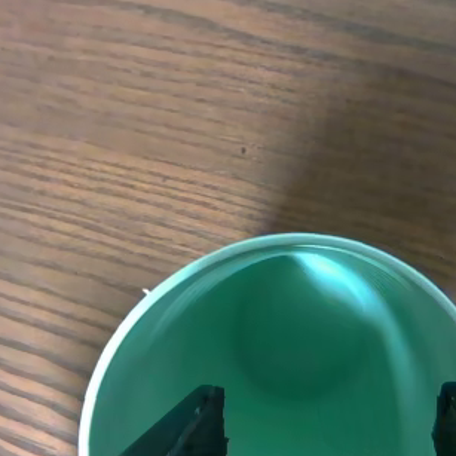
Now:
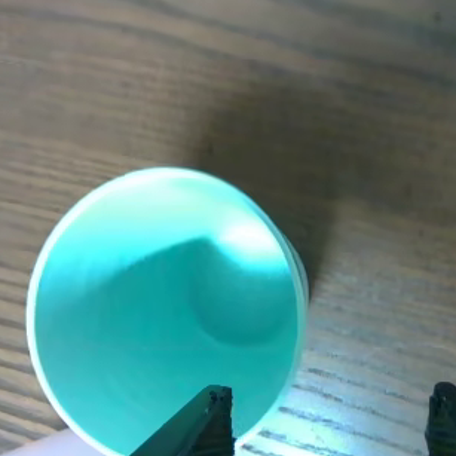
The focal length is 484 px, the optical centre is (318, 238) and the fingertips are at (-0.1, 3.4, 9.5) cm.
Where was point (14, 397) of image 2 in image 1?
[24, 429]
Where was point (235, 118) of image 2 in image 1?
[274, 115]
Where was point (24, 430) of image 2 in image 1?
out of view
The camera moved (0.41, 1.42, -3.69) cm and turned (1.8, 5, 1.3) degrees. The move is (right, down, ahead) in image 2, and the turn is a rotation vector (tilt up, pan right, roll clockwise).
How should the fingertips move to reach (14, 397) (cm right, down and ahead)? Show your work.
Same point in image 1: (24, 429)
Lens distortion: small
Corrected for the turn = (24, 429) rotated by (-1.8, -5, -1.3) degrees = (-37, 467)
Disparity in y = 467 - 397 = 70 px
Pixels from centre = 467 - 238 = 229 px
Depth = (focal length * move down - pixels from centre * move ahead) / disparity = (484 * 1.42 - 229 * (-3.69)) / 70 = (687.28 - (-845.01)) / 70 = 1532.29 / 70 = 21.9 cm
Right of the camera: about -13.9 cm
Down from the camera: about 7.3 cm
Offset = (right, down, depth) - fingertips = (-13.9, 7.3, 21.9) - (-0.1, 3.4, 9.5) = (-13.8, 3.9, 12.4) cm
Between the fingers? no
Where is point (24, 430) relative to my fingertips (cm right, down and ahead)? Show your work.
Same point in image 1: out of view, so can't triangulate
Depth by eye: about 22.0 cm
Right of the camera: about -13.5 cm
Down from the camera: about 8.8 cm
Offset = (right, down, depth) - fingertips = (-13.5, 8.8, 22.0) - (-0.1, 3.4, 9.5) = (-13.4, 5.4, 12.5) cm
Between the fingers? no
